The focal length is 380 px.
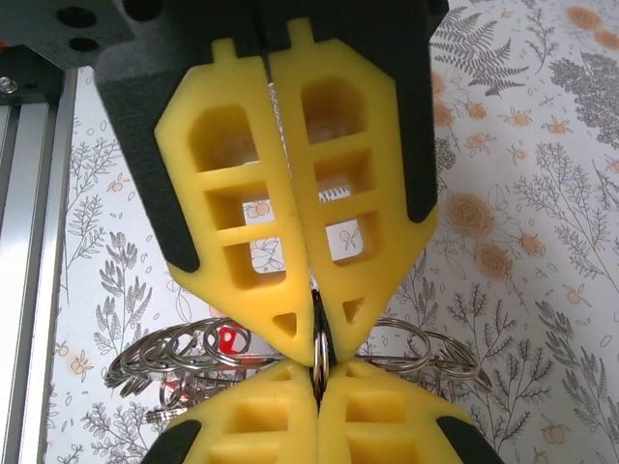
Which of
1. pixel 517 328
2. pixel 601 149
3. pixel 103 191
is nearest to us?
pixel 517 328

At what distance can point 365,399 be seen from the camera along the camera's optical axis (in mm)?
71

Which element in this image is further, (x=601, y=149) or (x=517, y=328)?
(x=601, y=149)

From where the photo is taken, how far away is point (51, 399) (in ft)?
0.74

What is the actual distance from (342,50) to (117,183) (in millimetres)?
283

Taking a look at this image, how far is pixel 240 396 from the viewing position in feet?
0.23

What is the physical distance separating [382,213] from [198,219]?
3.3 centimetres

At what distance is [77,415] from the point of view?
0.735 ft

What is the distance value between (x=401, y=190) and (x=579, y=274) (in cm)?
29.7

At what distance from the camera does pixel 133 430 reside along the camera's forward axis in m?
0.22

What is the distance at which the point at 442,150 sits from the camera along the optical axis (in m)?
0.33

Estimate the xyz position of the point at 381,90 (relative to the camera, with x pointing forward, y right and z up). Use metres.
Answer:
(0.062, 0.011, 0.023)

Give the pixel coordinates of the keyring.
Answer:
(317, 338)

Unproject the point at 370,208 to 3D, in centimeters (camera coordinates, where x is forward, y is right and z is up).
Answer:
(6.9, 1.1, 0.4)

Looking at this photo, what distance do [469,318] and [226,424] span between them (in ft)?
0.80

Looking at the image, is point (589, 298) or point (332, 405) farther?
point (589, 298)

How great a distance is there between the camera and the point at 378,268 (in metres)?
0.07

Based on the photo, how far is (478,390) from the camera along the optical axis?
0.25 meters
